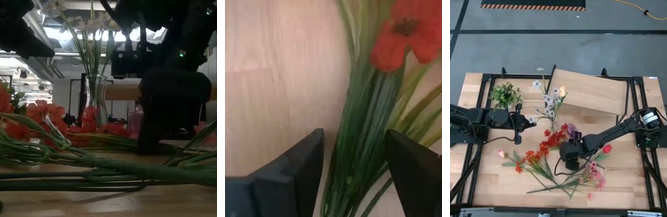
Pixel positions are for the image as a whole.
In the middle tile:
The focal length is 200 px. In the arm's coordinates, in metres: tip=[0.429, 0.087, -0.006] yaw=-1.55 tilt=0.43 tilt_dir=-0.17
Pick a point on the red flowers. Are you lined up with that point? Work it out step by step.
Red flowers: pixel (373, 120)
Going straight down, the gripper lands at: (354, 140)
Error right in the picture ≈ 0.009 m
Error up in the picture ≈ 0.011 m
Picture right, in the arm's axes = (cos(yaw), sin(yaw)) = (cos(-1.55), sin(-1.55)) = (0.021, -1.000)
Picture up, in the arm's axes = (-sin(yaw), cos(yaw)) = (1.000, 0.021)
Move = error right * picture right + error up * picture up = 0.009 * (0.021, -1.000) + 0.011 * (1.000, 0.021) = (0.011, -0.009) m
Target = tip + move = (0.429, 0.087) + (0.011, -0.009) = (0.440, 0.078) m
Length of the move = sqrt(0.011^2 + (-0.009)^2) = 0.014 m
Lined up (within 0.02 m)? 0.014 < 0.02, so yes
